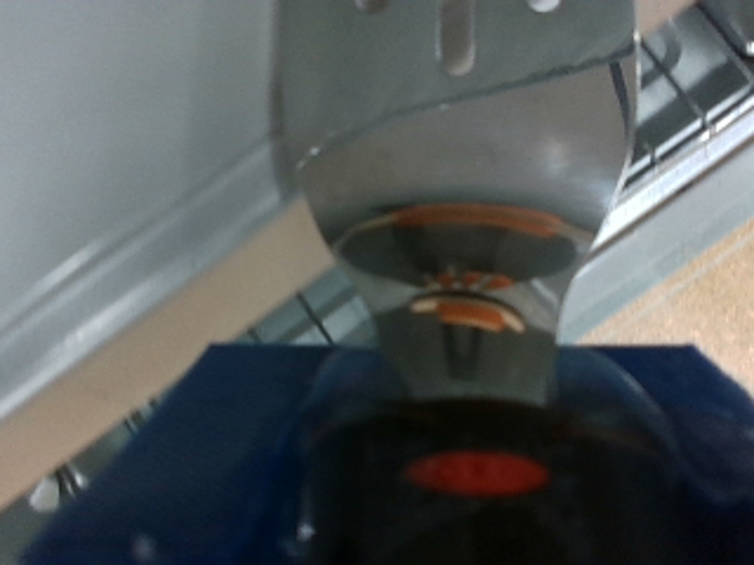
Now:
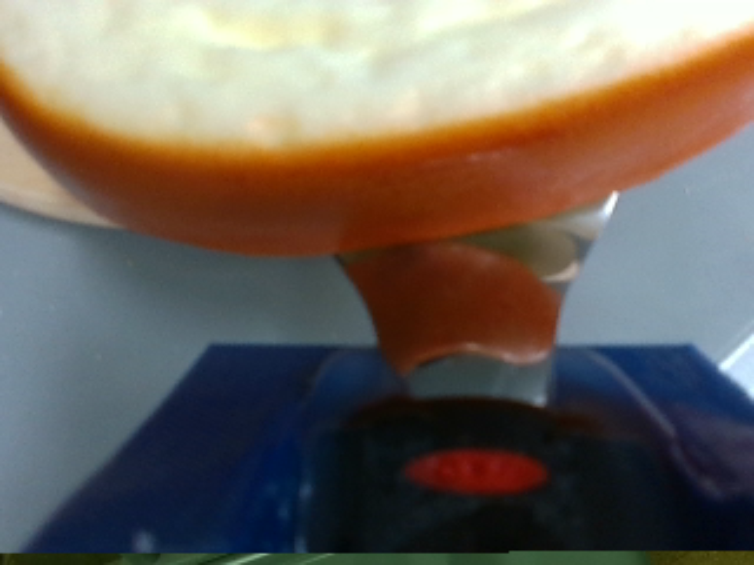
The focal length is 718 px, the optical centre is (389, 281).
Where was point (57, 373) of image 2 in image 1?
out of view
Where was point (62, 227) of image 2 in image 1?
out of view
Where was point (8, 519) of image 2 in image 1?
out of view
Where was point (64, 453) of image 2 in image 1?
out of view
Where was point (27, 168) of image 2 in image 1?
out of view
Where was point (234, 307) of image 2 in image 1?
out of view
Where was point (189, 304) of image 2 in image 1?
out of view
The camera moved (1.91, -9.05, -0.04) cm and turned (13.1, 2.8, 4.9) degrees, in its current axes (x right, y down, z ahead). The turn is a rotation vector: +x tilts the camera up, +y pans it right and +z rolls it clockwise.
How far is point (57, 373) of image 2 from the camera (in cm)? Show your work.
In image 1: out of view, so can't triangulate
Depth by eye ≈ 13.2 cm
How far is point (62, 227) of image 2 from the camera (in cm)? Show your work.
In image 1: out of view, so can't triangulate
Depth by eye ≈ 14.1 cm
